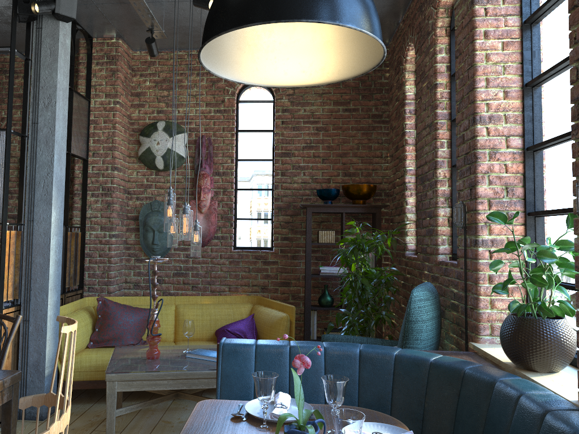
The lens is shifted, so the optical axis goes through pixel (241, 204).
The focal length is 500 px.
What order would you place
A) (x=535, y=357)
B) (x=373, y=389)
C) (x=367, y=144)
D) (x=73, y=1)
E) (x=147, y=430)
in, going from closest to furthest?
1. (x=535, y=357)
2. (x=373, y=389)
3. (x=147, y=430)
4. (x=73, y=1)
5. (x=367, y=144)

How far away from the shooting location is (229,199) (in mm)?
5115

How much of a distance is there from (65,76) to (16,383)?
2.47 meters

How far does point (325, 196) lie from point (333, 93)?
1147 millimetres

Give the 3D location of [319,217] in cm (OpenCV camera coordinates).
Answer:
(78, 13, 502)

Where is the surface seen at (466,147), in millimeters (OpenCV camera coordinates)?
(1254, -316, 2791)

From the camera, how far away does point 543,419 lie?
160cm

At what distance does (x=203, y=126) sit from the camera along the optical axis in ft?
17.1

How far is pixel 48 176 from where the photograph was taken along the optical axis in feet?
12.2

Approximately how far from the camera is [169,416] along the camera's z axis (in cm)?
373

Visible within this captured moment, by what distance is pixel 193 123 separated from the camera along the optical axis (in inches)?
205

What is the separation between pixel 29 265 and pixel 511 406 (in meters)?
3.19

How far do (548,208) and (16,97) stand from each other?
5.08m

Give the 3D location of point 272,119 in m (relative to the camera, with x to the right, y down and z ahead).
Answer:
(0.32, -0.89, 5.26)

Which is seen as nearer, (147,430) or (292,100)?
(147,430)

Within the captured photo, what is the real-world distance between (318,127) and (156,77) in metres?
1.79

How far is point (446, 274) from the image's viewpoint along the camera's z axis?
3115 millimetres

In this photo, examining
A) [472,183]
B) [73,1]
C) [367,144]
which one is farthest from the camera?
[367,144]

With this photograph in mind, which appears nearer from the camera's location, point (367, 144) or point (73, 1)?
point (73, 1)

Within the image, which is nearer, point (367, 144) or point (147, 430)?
point (147, 430)

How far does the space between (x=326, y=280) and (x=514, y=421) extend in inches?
127

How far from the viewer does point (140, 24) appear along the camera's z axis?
183 inches

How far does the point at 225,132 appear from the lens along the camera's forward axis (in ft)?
17.0
